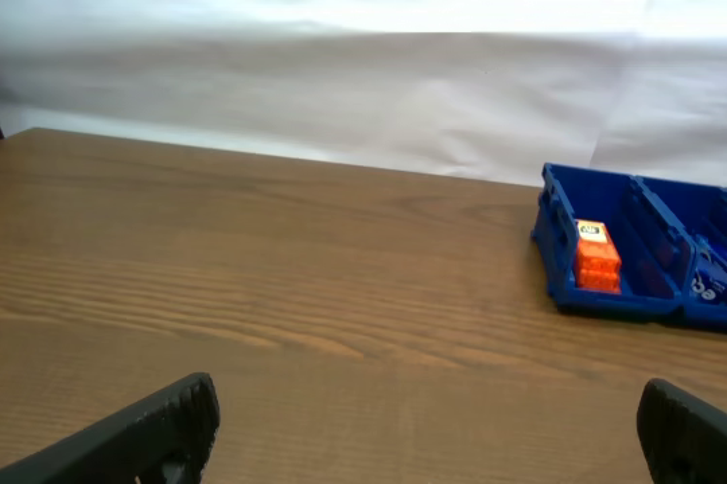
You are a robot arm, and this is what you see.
<question>Should you shift left or right to be lined up with the orange pack located at (597, 257)?</question>
<answer>right</answer>
<question>how far is the orange pack located at (597, 257) in front of gripper along the direction its pointing
I need it in cm. Digits only.</question>
<answer>28.5</answer>
